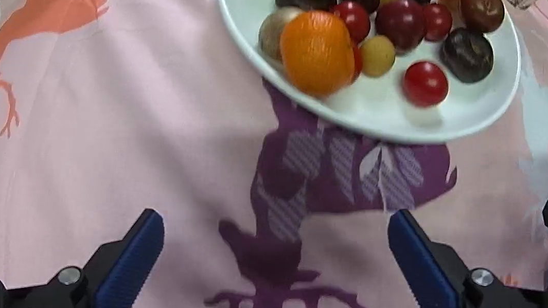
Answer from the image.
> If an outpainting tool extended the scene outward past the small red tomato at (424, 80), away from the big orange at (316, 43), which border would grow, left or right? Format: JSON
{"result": "right"}
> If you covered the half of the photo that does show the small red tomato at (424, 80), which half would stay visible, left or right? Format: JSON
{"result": "left"}
